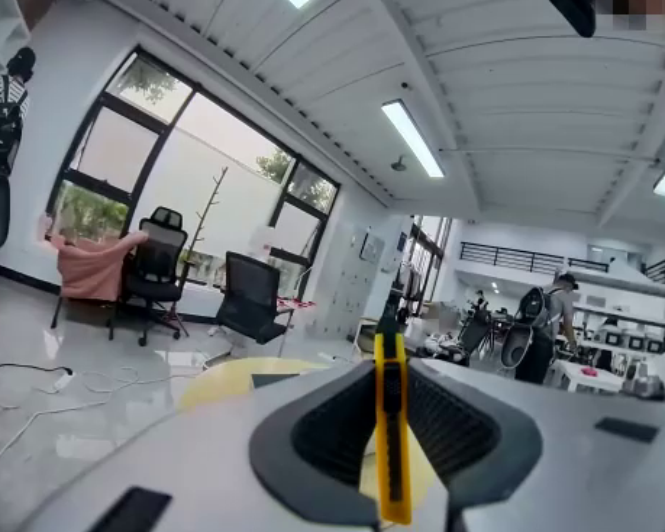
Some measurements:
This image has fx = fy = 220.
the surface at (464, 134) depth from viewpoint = 1.892 meters
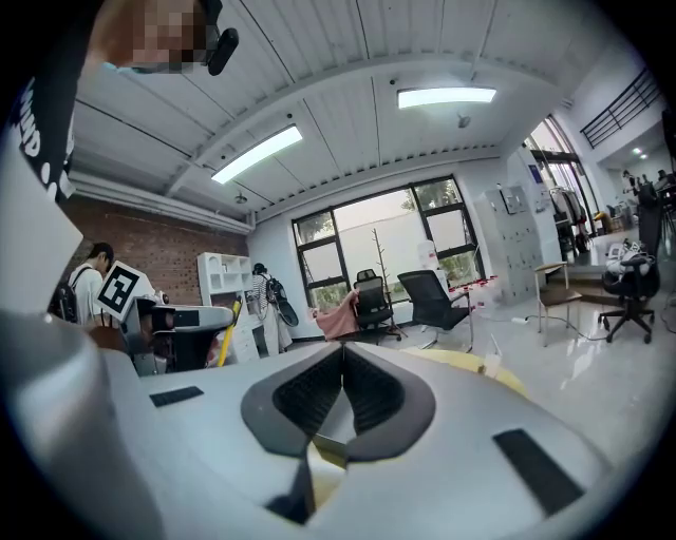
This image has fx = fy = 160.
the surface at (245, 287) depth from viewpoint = 2.894 meters
